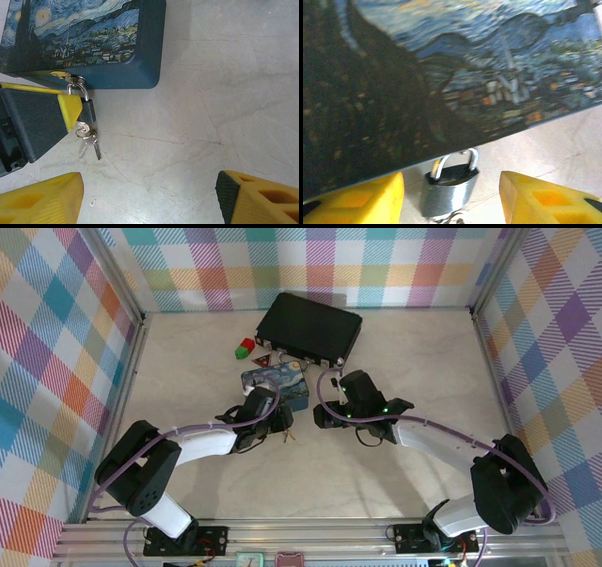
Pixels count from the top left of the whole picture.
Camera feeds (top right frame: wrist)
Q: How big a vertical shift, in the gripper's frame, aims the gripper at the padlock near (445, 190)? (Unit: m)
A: 0.009 metres down
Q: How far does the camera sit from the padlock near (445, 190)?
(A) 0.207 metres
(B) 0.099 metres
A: B
